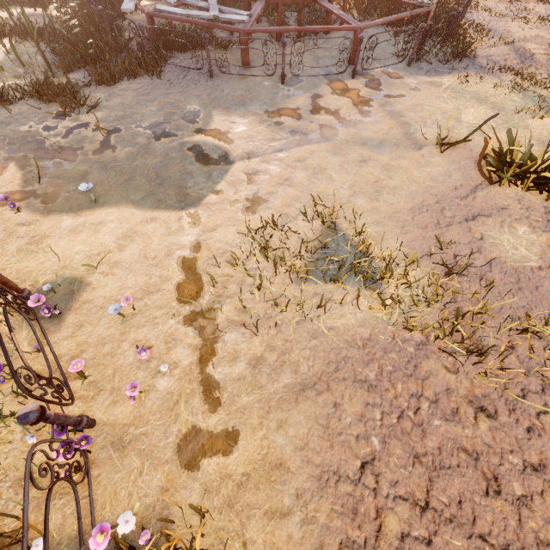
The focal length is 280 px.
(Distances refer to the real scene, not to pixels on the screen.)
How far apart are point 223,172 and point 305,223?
6.83ft

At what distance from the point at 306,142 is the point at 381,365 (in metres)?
4.82

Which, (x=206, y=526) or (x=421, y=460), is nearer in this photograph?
(x=206, y=526)

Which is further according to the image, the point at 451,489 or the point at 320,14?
the point at 320,14

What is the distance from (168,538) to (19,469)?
68.5 inches

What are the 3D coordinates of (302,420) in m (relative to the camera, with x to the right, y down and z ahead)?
(0.30, 1.63, 3.08)

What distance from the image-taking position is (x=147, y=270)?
4137 millimetres

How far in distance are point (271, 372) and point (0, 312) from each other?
3656 millimetres

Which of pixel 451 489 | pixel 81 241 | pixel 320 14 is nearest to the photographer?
pixel 451 489

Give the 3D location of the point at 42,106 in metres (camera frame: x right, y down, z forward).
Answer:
(-5.68, -4.13, 6.72)

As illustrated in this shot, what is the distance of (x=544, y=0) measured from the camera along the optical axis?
1190cm

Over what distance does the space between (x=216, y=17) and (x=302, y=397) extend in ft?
31.2

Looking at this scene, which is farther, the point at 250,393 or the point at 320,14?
the point at 320,14

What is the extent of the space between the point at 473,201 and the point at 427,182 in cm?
85

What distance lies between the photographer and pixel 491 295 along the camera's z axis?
386cm

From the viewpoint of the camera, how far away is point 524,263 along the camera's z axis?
416 centimetres

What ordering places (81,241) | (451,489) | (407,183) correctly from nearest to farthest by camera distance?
(451,489) → (81,241) → (407,183)

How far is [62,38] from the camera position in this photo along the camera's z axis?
346 inches

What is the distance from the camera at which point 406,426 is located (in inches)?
120

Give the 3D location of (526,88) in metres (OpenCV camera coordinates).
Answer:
(6.47, -4.79, 7.07)

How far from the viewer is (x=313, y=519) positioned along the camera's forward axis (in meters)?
2.60

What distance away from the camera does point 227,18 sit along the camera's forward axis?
24.8 ft

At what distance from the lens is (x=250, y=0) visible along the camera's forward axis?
8.80m
